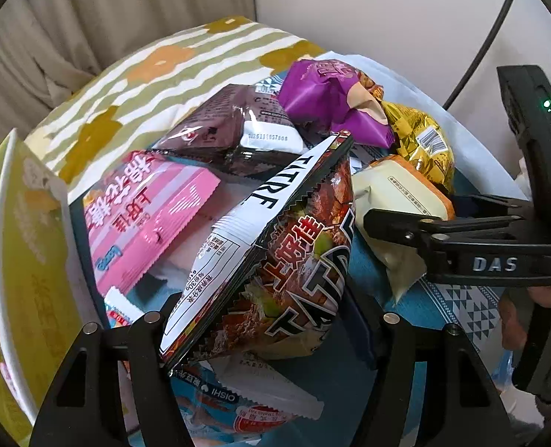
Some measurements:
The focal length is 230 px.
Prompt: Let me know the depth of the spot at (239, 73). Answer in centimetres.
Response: I'd say 52.5 cm.

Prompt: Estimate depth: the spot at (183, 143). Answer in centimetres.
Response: Roughly 12.6 cm.

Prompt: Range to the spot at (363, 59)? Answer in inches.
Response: 9.7 in or so.

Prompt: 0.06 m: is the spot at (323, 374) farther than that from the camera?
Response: yes

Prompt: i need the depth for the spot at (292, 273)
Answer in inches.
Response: Close to 3.0 in.

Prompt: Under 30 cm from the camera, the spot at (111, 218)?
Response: yes

